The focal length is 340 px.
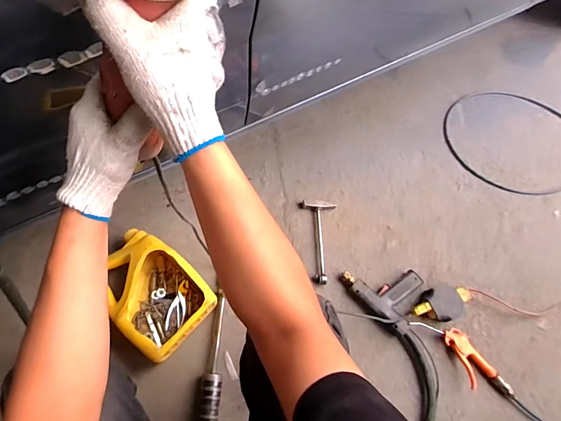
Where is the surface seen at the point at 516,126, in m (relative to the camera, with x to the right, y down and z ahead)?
(0.806, -0.296, 1.285)

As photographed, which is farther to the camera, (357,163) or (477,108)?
(477,108)

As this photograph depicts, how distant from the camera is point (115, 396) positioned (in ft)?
1.268

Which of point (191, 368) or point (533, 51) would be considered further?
point (533, 51)

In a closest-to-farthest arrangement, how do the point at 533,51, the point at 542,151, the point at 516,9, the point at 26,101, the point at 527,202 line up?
1. the point at 26,101
2. the point at 516,9
3. the point at 527,202
4. the point at 542,151
5. the point at 533,51

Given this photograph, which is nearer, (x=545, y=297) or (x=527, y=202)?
(x=545, y=297)

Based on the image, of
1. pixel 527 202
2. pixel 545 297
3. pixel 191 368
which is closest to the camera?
pixel 191 368

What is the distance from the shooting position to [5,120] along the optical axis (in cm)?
36.8

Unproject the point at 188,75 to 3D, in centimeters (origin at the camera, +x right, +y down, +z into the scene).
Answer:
(-6.8, -9.8, 24.0)

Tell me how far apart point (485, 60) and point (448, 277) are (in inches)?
35.65

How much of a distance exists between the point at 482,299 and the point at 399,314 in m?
0.246

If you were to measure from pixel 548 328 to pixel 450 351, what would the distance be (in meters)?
0.280

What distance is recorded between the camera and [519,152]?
4.017 feet

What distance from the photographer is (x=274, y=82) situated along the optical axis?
56.0 centimetres

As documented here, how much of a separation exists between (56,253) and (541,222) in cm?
124.9

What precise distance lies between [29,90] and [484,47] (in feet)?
5.077

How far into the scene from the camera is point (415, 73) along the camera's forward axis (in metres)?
1.297

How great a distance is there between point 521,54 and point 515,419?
128.1 cm

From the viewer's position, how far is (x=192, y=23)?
232 mm

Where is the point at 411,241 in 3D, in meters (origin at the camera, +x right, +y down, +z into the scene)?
(0.370, 0.086, 1.044)

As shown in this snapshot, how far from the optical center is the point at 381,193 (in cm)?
108.1

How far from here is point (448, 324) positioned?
37.82 inches

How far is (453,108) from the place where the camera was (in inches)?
50.69
